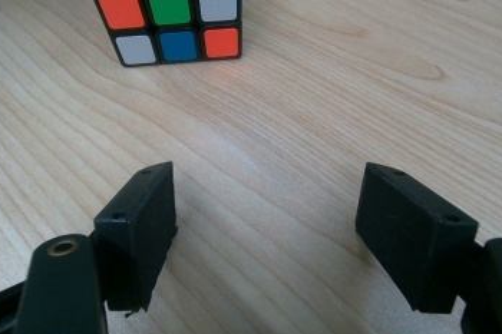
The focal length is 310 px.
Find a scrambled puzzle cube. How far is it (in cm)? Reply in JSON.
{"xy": [164, 32], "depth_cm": 12.8}
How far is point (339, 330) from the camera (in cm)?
8.9
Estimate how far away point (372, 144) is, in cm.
12.1
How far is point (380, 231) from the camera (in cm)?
8.1
